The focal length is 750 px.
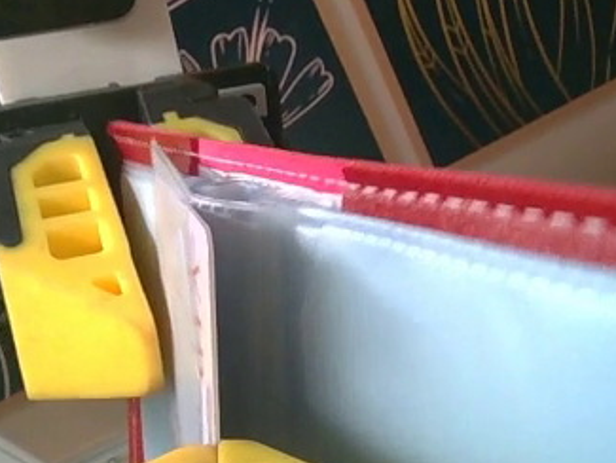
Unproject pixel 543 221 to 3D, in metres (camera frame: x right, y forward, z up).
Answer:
(0.022, 0.076, 0.001)

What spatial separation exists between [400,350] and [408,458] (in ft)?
0.045

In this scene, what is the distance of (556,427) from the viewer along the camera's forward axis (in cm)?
7.8

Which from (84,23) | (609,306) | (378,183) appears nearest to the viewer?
(609,306)

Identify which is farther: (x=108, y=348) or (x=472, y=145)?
(x=472, y=145)

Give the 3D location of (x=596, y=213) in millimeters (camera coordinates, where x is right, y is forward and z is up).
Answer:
(26, 73, 2)

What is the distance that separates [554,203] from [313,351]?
0.042m

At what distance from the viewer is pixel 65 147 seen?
164mm

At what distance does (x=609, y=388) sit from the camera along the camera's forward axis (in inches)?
2.84

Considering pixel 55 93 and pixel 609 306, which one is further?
pixel 55 93

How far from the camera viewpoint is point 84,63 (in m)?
0.190

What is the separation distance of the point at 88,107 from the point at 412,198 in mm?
121

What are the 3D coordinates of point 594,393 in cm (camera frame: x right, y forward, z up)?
(2.6, 7.3, -1.5)

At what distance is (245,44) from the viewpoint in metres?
0.698

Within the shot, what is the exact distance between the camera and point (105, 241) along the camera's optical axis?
0.143 meters

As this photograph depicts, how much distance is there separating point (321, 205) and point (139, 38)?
0.384ft

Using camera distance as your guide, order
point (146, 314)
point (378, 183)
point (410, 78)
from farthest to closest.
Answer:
point (410, 78) → point (146, 314) → point (378, 183)

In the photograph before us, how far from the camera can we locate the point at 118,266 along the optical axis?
136 mm

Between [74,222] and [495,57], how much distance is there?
2.254 ft

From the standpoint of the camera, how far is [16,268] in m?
0.136

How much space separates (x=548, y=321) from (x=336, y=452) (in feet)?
0.134

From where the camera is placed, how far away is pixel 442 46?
750mm

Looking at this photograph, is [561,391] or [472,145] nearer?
[561,391]
